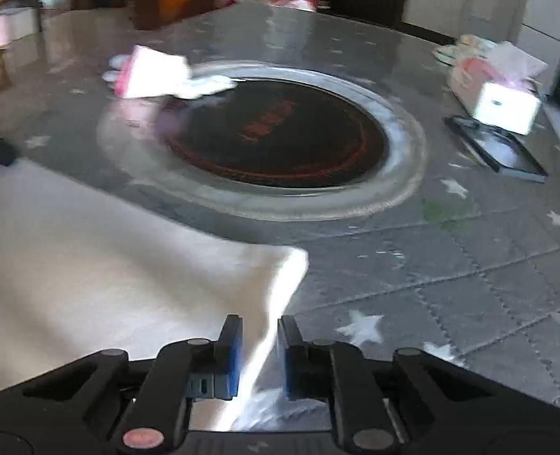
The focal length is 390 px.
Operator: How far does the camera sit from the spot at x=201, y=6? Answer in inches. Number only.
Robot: 128.1
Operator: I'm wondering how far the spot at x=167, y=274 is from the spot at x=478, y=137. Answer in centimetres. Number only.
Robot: 37.0
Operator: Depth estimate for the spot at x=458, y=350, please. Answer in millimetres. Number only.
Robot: 195
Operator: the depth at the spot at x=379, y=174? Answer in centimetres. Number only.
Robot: 32.0
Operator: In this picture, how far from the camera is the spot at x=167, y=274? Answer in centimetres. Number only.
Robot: 21.4
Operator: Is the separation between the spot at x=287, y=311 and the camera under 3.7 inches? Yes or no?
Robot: No
